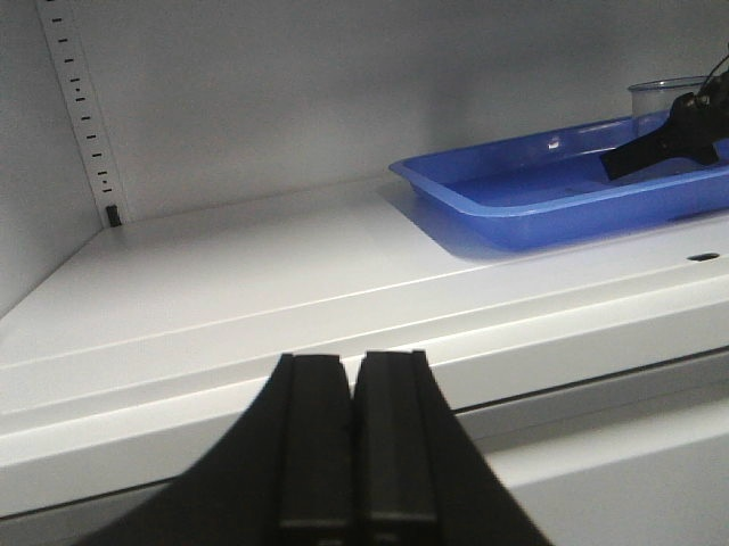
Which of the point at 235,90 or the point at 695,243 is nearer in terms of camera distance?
the point at 695,243

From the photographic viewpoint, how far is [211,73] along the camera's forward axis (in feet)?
2.004

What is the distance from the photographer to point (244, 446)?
0.083 m

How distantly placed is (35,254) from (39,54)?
0.707ft

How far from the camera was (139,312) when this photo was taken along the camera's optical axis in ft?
1.158

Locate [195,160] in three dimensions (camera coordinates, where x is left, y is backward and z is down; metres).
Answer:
(0.175, -0.631, -0.098)

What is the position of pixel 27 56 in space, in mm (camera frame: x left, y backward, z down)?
(297, -520, -177)

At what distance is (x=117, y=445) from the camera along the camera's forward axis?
0.231 m

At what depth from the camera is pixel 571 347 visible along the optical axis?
0.820 feet

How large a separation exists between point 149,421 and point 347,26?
50.6 centimetres

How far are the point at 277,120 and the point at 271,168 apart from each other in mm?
56

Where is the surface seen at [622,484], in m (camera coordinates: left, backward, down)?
(-0.125, -0.261, 0.109)

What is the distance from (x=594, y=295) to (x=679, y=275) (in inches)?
1.78

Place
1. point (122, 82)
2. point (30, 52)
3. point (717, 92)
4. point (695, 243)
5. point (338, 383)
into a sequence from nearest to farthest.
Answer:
point (338, 383) → point (695, 243) → point (717, 92) → point (30, 52) → point (122, 82)

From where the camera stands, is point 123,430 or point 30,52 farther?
point 30,52

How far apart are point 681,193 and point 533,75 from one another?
38.9cm

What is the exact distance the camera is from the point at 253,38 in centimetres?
60.9

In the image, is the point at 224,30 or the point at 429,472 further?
the point at 224,30

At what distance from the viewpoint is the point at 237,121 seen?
628 millimetres

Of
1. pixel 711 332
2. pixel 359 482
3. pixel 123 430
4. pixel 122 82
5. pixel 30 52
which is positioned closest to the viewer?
pixel 359 482

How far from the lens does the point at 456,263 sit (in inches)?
13.35

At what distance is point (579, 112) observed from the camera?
69.0 centimetres

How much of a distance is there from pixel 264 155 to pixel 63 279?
266 millimetres
